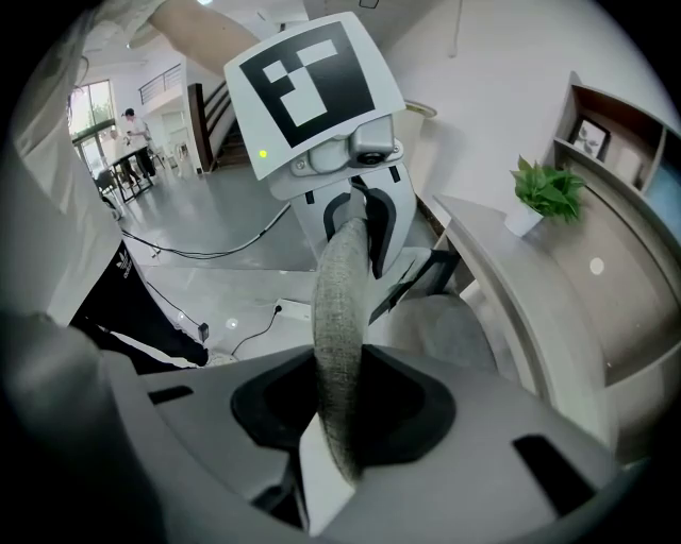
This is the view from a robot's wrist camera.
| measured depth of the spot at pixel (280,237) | 1181 millimeters |
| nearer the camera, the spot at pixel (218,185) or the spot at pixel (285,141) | the spot at pixel (285,141) |
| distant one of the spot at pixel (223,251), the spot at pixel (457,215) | the spot at pixel (223,251) |
